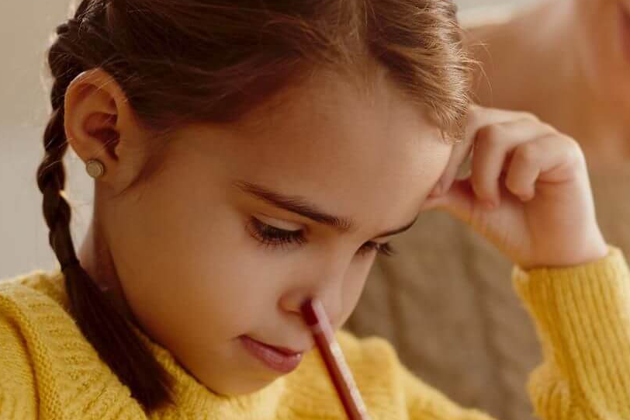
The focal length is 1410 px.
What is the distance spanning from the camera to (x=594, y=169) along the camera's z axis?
1.52 metres

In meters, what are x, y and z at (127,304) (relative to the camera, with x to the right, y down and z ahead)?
(-0.13, 0.06, 0.97)

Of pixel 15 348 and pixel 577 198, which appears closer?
pixel 15 348

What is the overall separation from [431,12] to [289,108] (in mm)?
147

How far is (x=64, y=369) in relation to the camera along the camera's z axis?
0.90 metres

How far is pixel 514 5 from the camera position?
8.42ft

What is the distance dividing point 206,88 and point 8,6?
149 cm

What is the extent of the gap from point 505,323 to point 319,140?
652 mm

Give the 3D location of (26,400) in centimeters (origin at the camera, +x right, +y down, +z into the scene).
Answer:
(-17, 11, 85)

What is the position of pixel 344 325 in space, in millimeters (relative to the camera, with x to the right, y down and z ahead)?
(30, 121, 1485)

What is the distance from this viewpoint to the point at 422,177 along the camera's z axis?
0.92 m

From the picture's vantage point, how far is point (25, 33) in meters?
2.33

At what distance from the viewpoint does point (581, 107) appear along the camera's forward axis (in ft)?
5.00

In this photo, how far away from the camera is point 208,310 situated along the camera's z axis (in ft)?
2.95

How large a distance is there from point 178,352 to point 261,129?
175mm

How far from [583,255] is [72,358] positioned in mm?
424

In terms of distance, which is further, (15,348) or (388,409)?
(388,409)

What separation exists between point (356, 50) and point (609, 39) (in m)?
0.58

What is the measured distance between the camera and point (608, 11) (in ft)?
4.57

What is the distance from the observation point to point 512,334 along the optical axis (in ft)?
4.84
